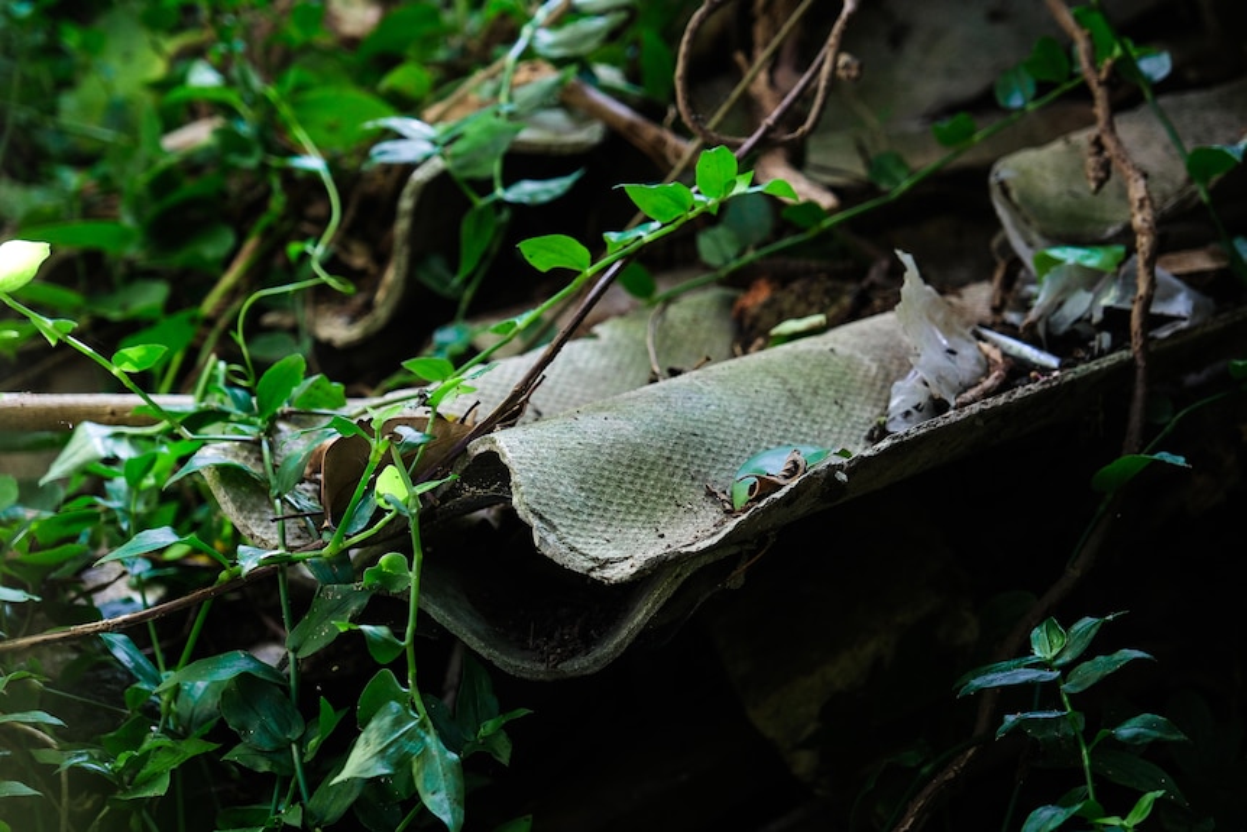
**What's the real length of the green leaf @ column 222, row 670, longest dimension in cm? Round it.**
5 cm

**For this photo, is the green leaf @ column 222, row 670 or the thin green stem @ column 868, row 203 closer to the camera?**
the green leaf

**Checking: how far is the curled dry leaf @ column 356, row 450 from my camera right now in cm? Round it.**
59 cm

